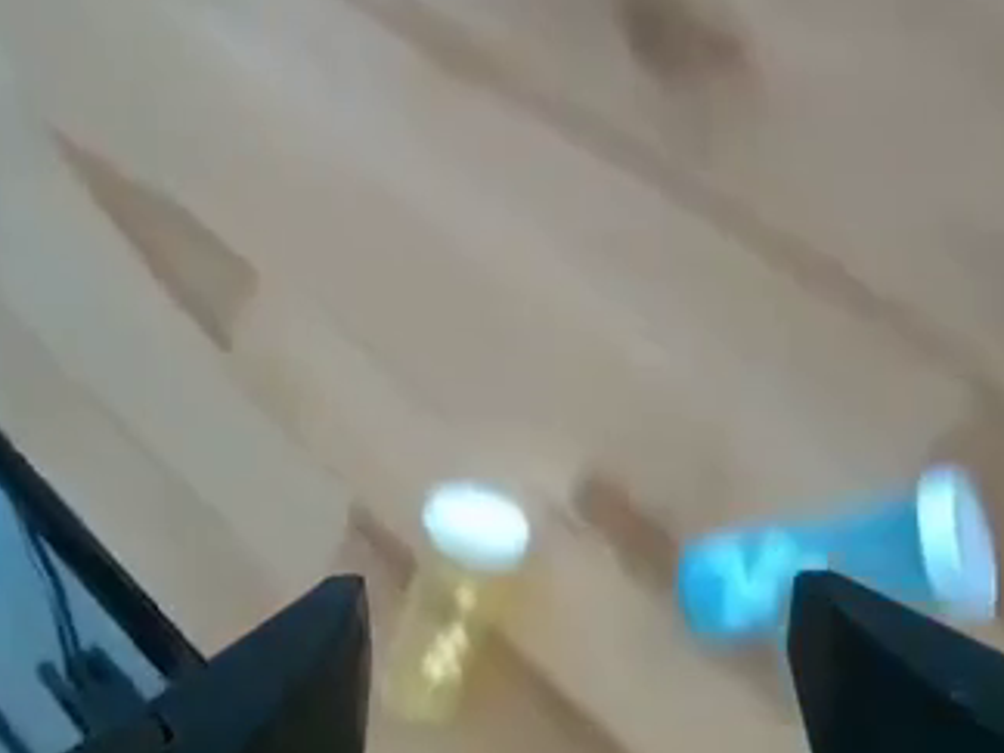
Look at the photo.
Q: Thinking about their actual sizes, which is smaller, the bottle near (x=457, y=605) or the white cap near (x=475, y=522)?
A: the white cap
Q: camera frame: the location of the bottle near (x=457, y=605) relative to the white cap near (x=475, y=522), as left/right, up/down, forward/back distances?
A: 0.006 m left, 0.026 m down and 0.024 m forward
